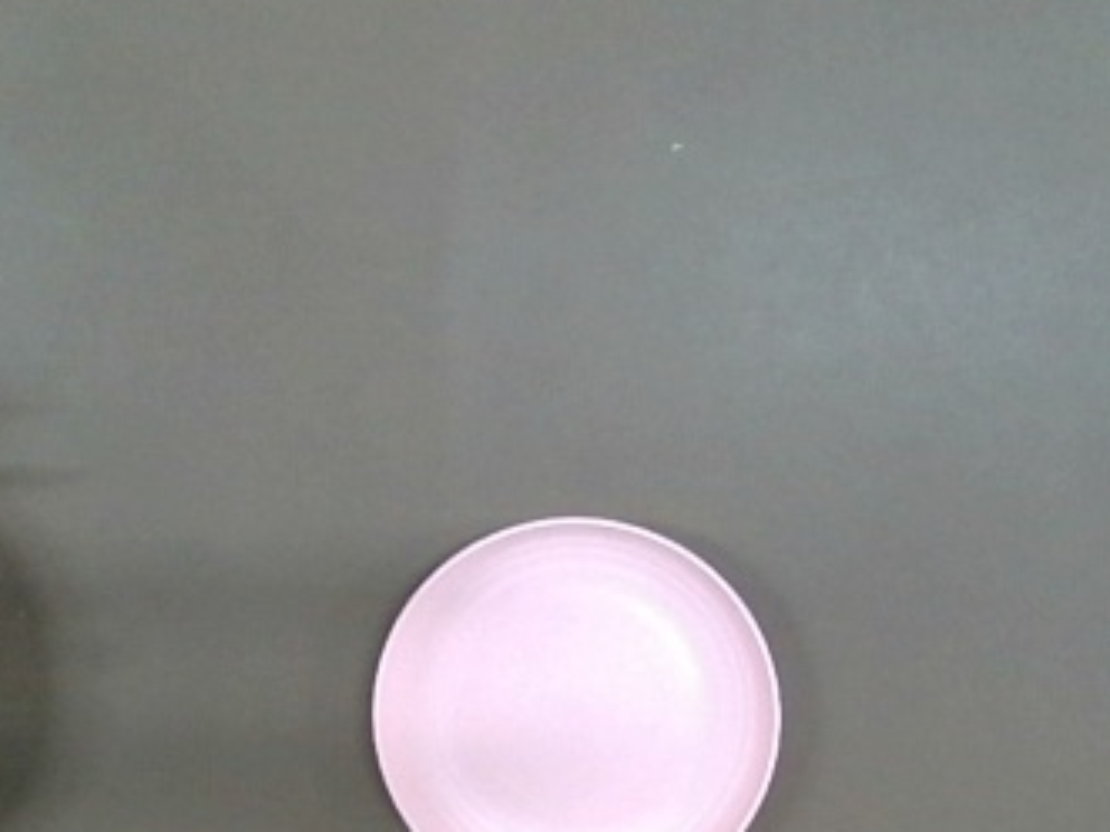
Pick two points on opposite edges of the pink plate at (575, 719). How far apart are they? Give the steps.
Physical span ≈ 19.7 cm
Edges: (373, 716), (779, 716)
Span in the image = 779 − 373 = 406 px
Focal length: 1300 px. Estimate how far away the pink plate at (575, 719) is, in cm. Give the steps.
Distance = focal length × physical span ÷ span in the image = 1300 × 19.7 ÷ 406 = 63.1 cm
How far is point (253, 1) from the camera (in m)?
0.606
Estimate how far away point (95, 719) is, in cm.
65.9
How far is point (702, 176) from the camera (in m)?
0.614
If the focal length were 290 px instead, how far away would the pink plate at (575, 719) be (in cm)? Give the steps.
Distance = focal length × physical span ÷ span in the image = 290 × 19.7 ÷ 406 = 14.1 cm
